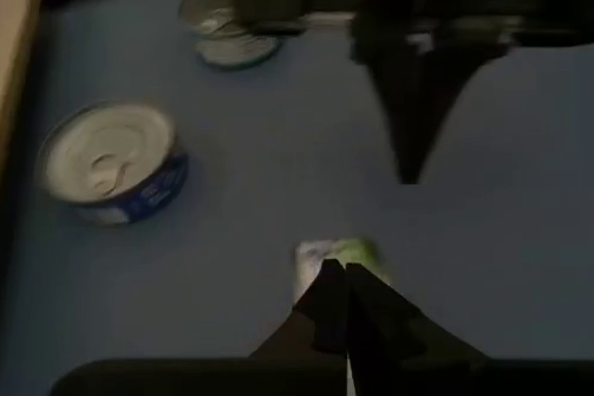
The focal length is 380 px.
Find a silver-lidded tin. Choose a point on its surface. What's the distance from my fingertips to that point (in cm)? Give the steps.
Where the fingertips would meet: pixel (351, 283), depth ≈ 11.0 cm
Silver-lidded tin: pixel (113, 158), depth ≈ 23.8 cm
Forward = object depth - fingertip depth = 23.8 - 11.0 = 12.8 cm
Right of the fingertips ≈ -13.7 cm
Down from the fingertips ≈ -5.5 cm
Distance = √(forward² + right² + down²) = √(12.8² + (-13.7)² + (-5.5)²) = 19.5 cm
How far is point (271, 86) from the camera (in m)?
0.306
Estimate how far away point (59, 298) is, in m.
0.224
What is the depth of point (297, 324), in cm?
6.9
